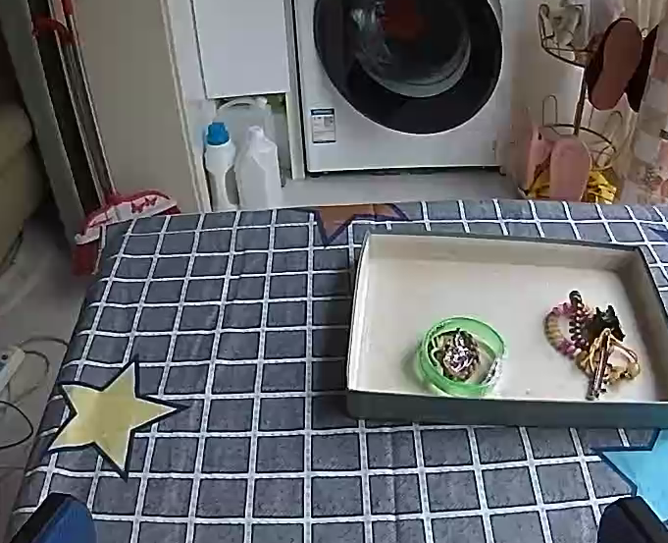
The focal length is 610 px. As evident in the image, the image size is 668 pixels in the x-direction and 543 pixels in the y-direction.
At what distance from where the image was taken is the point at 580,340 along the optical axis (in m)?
0.51

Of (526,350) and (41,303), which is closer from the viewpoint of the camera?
(526,350)

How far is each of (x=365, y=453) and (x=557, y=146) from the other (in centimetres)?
125.6

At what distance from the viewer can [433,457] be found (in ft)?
1.45

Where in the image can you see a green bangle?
(461, 353)

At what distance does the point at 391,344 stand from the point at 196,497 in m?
0.22

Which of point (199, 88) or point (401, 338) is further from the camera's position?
point (199, 88)

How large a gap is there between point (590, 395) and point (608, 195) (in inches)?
51.42

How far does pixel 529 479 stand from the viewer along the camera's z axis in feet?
1.37

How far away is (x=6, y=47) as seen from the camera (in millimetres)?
1249

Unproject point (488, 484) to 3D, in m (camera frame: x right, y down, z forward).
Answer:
(0.115, 0.157, 0.419)

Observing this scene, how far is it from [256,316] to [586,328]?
307 millimetres

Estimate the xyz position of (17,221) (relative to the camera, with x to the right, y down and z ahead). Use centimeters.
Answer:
(-76.6, -13.4, 132.4)

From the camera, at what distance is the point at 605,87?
1.31 meters

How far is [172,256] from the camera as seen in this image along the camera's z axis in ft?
2.12

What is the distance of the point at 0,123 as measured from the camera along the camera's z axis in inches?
48.16

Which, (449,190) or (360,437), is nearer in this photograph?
(360,437)

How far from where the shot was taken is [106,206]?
1343 mm
